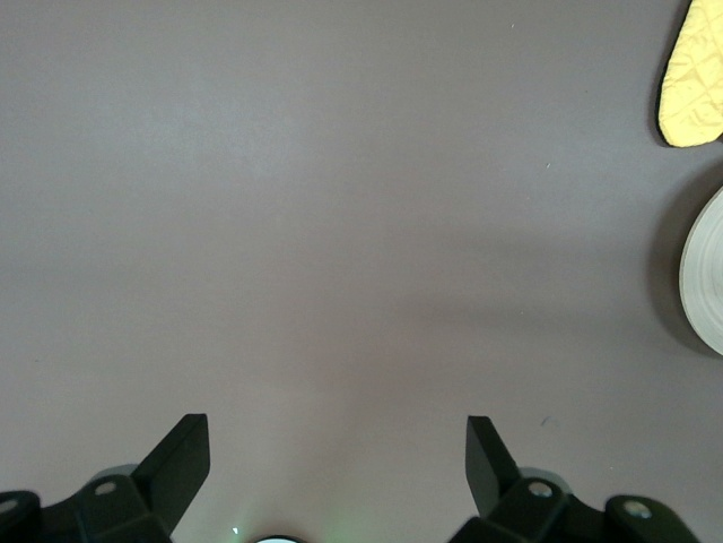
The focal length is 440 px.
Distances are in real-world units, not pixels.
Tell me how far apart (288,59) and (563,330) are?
53.0 centimetres

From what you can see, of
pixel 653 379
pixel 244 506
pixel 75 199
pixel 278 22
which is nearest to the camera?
pixel 278 22

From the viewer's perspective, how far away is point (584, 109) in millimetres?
570

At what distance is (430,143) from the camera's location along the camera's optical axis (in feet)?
1.894

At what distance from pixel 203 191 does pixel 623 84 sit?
0.570m

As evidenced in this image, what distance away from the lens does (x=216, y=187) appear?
58.9 centimetres

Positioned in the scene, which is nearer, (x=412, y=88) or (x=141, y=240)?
(x=412, y=88)

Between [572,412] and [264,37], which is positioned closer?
[264,37]

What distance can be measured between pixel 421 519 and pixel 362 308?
36.7 cm

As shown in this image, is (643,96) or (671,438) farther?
(671,438)

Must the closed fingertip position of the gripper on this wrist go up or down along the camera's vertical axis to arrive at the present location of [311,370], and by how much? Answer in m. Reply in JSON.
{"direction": "down", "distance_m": 0.076}

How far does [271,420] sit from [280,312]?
171 millimetres

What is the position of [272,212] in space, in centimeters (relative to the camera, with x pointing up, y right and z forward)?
(8.7, -12.5, 59.6)

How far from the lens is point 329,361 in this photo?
0.642 metres

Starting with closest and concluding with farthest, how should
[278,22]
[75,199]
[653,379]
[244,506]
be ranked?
[278,22], [75,199], [653,379], [244,506]

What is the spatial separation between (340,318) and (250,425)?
0.221 meters

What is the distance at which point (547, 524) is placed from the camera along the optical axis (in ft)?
0.302

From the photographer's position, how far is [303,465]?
678mm

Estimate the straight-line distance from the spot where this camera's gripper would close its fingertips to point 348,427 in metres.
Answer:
0.528

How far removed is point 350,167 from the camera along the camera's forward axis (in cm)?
58.3

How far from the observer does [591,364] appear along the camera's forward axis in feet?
2.117

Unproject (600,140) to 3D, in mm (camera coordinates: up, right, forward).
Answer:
(180, 313, 579)

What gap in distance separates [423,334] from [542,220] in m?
0.230

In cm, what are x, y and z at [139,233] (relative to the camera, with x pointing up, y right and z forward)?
(5.9, -31.2, 60.2)

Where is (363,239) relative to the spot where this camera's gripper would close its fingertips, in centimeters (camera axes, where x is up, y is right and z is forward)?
(11.3, 0.8, 43.9)

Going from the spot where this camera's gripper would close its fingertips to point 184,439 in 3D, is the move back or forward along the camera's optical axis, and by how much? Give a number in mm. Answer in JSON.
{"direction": "back", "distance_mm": 33}

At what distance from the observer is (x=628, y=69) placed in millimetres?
560
